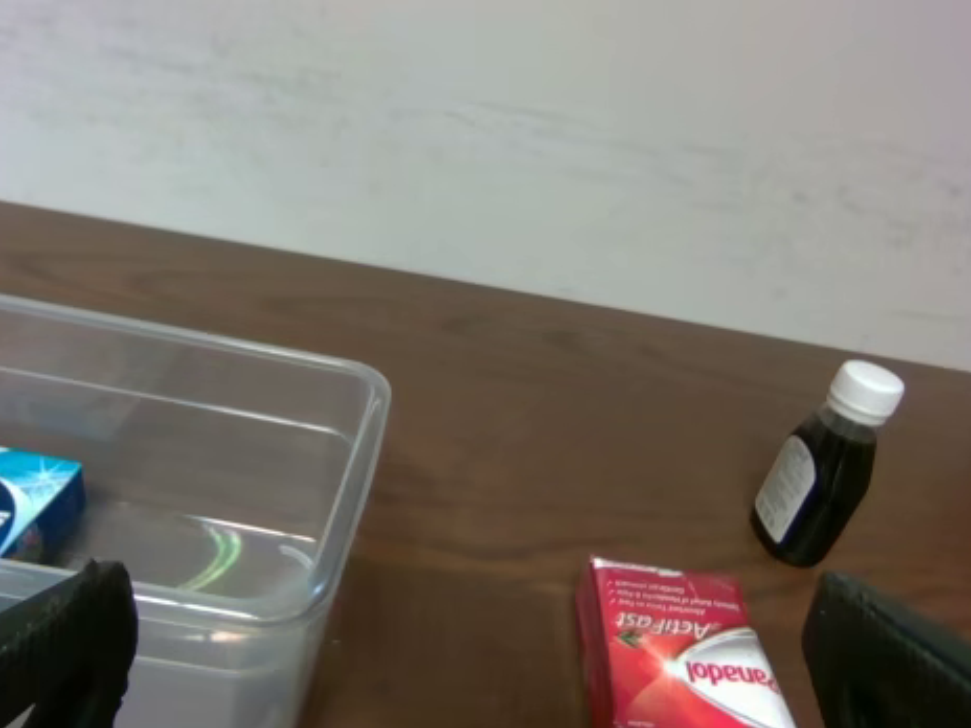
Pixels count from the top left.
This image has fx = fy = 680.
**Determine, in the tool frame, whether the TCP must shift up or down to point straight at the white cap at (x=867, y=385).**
down

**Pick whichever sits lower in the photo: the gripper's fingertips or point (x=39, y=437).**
the gripper's fingertips

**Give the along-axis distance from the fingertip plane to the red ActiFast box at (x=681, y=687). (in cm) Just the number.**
10.6

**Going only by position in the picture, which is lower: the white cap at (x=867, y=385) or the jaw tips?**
the jaw tips

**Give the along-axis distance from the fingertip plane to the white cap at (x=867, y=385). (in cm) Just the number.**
22.4

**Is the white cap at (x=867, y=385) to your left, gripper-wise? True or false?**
false

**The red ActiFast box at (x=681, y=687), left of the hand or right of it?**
right

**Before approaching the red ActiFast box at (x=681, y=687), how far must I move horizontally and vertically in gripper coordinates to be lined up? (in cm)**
7.7 right, 13.6 down

